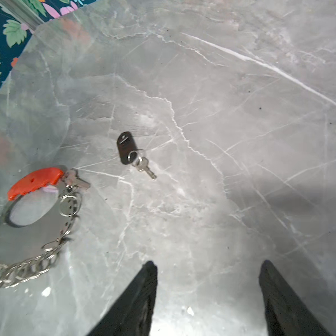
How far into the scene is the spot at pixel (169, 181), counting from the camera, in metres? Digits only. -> 0.199
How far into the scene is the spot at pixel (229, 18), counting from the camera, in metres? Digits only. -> 0.228
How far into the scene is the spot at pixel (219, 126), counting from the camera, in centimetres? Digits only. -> 18.6
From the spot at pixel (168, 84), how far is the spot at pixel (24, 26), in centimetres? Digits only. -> 69.0
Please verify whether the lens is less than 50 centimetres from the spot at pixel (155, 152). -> Yes.
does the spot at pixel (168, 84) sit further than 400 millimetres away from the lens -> No.
